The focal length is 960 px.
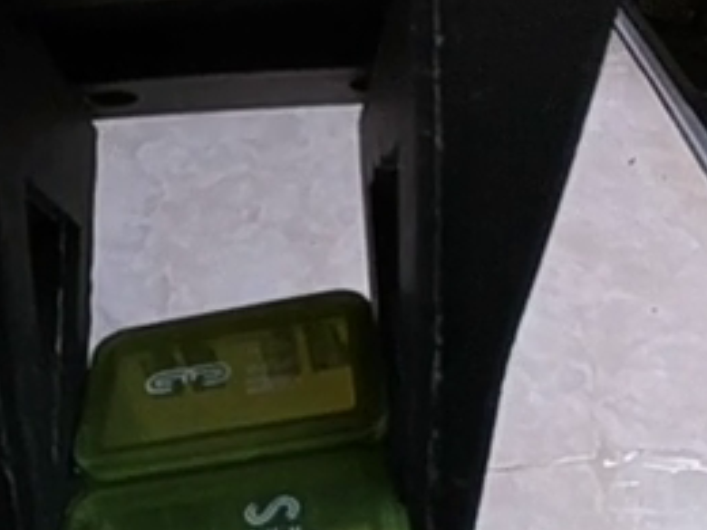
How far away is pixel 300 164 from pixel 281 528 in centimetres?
32.1

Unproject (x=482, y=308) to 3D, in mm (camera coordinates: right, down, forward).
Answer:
(13, 4, 97)

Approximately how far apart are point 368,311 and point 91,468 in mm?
40

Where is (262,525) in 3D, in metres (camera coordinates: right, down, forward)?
(-0.009, 0.028, 0.099)

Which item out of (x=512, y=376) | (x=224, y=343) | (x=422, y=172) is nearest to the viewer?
(x=422, y=172)

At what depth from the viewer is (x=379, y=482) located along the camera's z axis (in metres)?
0.103

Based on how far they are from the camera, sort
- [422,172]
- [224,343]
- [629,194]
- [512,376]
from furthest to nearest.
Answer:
[629,194]
[512,376]
[224,343]
[422,172]

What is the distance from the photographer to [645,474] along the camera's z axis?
28.1 centimetres

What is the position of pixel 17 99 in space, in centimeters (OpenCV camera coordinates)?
(-3.8, -2.0, 10.5)

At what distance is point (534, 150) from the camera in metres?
0.093

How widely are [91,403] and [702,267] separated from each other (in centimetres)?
29.3

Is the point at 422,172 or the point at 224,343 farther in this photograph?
the point at 224,343

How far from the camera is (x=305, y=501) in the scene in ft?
0.333

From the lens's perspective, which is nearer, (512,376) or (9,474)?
(9,474)

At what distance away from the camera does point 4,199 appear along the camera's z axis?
0.314 ft

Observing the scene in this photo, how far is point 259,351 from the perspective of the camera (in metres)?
0.118

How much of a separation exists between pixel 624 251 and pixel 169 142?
0.205 metres

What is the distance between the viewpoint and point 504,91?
0.092 m

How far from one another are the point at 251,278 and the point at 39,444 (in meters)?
0.255

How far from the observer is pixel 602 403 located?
0.996 ft

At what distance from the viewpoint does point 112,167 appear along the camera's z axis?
41.6 centimetres

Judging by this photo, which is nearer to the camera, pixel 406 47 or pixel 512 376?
pixel 406 47
